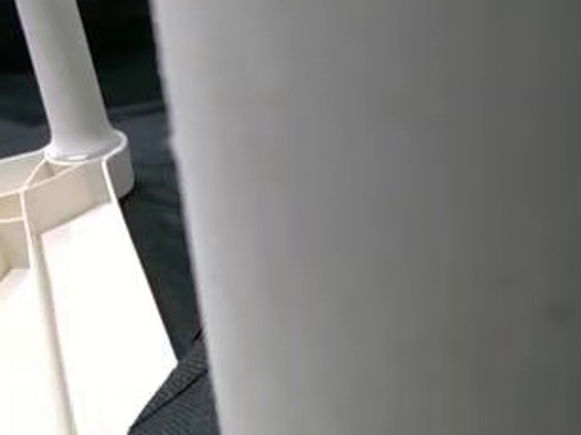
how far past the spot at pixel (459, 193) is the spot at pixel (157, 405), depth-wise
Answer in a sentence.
The depth of the spot at pixel (157, 405) exceeds that of the spot at pixel (459, 193) by 3cm.
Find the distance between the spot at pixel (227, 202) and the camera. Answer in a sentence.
The spot at pixel (227, 202) appears at a camera distance of 5cm.
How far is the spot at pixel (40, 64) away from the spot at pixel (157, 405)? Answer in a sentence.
The 3D distance between the spot at pixel (40, 64) and the spot at pixel (157, 405) comes to 44cm.
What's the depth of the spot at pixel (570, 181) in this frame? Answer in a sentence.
The estimated depth of the spot at pixel (570, 181) from the camera is 4cm.
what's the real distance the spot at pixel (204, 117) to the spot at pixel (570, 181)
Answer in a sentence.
The segment joining the spot at pixel (204, 117) and the spot at pixel (570, 181) has a length of 2cm.
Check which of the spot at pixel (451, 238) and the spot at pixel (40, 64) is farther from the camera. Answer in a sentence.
When the spot at pixel (451, 238) and the spot at pixel (40, 64) are compared by camera distance, the farther is the spot at pixel (40, 64).
